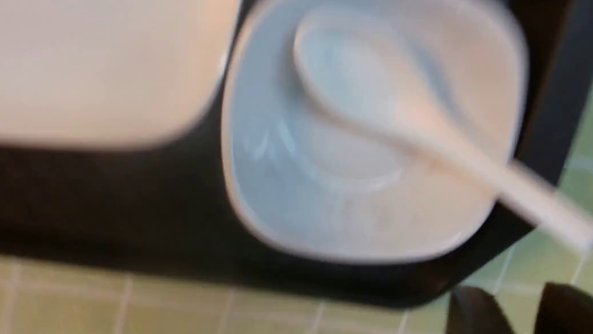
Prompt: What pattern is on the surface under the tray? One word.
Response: grid

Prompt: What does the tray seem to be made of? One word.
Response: plastic

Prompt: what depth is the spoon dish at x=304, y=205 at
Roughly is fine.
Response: Looking through the camera, the spoon dish at x=304, y=205 is about 23 cm away.

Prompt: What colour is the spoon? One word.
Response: white

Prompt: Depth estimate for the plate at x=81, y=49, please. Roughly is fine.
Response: The camera is separated from the plate at x=81, y=49 by 21 cm.

